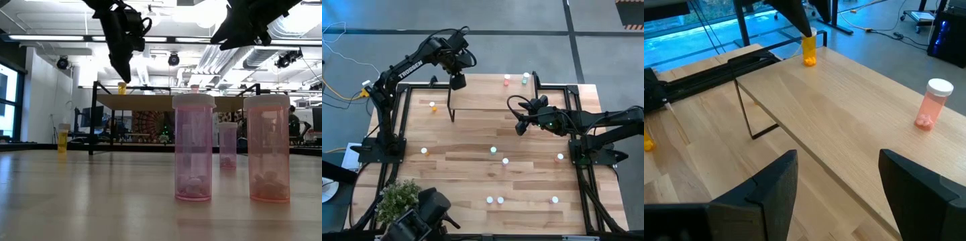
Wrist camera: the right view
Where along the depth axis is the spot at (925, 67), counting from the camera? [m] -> Around 2.237 metres.
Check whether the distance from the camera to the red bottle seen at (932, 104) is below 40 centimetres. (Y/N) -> Y.
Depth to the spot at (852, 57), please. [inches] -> Its depth is about 96.7 inches.
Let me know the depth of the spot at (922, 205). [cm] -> About 6.7 centimetres from the camera.
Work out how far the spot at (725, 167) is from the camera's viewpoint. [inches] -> The spot at (725, 167) sits about 16.4 inches away.
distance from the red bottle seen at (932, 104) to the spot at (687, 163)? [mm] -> approx 429 millimetres
